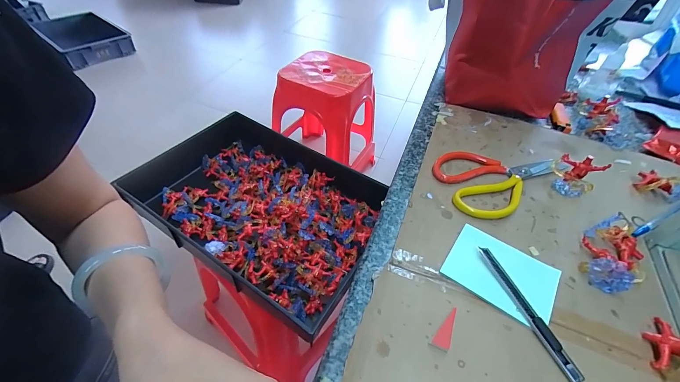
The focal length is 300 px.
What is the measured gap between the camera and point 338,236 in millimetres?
587

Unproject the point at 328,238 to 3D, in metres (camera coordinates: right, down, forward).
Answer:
(-0.021, 0.090, 0.581)

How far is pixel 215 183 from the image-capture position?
0.68m

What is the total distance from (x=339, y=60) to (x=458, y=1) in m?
0.83

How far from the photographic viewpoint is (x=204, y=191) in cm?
66.7

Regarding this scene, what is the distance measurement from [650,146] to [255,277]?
66.5cm

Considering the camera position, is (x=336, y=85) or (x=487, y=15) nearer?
(x=487, y=15)

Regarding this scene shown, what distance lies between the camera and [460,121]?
491 millimetres

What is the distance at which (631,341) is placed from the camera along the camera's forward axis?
0.27 meters

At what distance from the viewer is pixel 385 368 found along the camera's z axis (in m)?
0.24

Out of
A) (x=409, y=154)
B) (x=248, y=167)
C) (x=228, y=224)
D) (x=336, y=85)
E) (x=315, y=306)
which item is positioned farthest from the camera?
(x=336, y=85)

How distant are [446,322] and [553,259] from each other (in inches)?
5.98

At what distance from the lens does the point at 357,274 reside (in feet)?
1.01

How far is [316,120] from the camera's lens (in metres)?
1.64

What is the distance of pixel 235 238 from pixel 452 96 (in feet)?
1.58

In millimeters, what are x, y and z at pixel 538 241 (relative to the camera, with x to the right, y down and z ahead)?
(223, 56, 341)

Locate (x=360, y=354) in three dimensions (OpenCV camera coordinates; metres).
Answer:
(0.017, 0.135, 0.250)

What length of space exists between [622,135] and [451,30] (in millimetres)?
322

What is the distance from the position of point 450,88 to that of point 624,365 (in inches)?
17.14

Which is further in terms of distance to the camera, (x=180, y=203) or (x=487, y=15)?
(x=180, y=203)

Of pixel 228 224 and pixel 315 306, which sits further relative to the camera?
pixel 228 224

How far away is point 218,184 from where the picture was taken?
26.57 inches

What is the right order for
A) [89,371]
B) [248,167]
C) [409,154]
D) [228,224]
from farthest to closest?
[248,167], [228,224], [409,154], [89,371]
